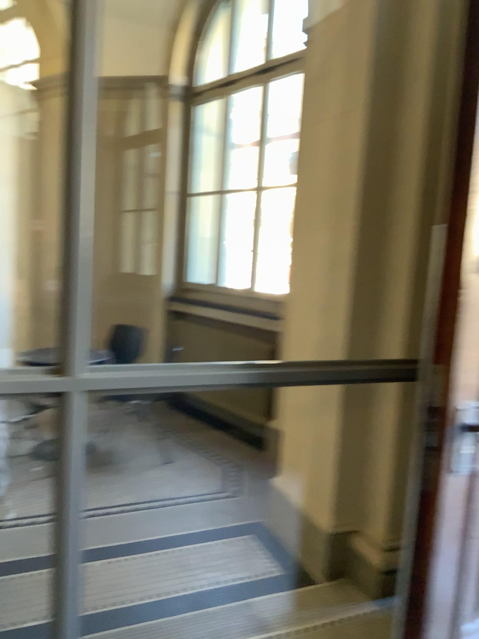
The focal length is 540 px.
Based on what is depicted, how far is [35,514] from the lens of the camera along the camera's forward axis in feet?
9.66

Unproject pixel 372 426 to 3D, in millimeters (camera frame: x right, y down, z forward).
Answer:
(625, 520, 2561)

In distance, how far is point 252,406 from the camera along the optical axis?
15.8 ft

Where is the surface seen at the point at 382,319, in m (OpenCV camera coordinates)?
(0.65, 0.01, 2.49)

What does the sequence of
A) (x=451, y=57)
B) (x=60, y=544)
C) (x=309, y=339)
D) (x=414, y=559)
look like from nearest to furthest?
(x=60, y=544) < (x=414, y=559) < (x=451, y=57) < (x=309, y=339)

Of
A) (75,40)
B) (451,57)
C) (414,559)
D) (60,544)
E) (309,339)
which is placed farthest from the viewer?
(309,339)

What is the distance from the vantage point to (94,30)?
4.44 ft

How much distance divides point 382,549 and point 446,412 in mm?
1272

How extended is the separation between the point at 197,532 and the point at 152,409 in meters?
2.11

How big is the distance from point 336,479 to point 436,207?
4.46 feet

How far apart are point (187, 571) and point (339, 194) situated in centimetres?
195

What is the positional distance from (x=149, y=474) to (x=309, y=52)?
272 centimetres

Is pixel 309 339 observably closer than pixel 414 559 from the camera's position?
No

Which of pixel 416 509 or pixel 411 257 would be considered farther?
pixel 411 257

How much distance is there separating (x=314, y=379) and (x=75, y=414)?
76cm

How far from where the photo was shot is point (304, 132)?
2.84 meters

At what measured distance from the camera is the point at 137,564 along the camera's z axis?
2.60m

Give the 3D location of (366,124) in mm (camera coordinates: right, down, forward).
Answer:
(562, -859, 2396)

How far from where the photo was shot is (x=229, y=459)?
3.98 metres

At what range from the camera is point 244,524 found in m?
3.04

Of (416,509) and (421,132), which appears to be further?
(421,132)

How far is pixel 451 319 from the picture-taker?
152cm

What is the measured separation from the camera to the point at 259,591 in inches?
96.9
